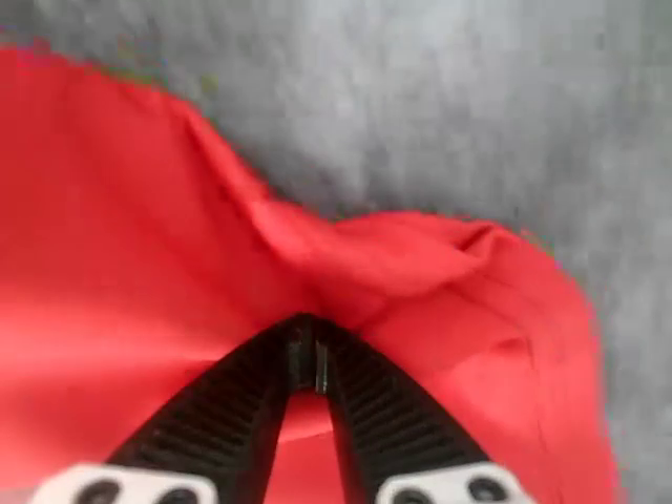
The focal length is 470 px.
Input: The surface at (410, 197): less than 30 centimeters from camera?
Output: Yes.
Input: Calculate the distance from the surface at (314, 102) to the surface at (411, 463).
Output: About 7.2 centimeters.
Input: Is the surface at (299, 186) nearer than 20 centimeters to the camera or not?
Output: Yes.
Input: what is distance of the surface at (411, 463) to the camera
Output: About 8.2 centimeters.
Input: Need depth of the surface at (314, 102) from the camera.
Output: About 9.9 centimeters.
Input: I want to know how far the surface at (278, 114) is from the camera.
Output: About 10.1 centimeters.
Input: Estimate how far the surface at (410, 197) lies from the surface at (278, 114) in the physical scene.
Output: About 3.5 centimeters.
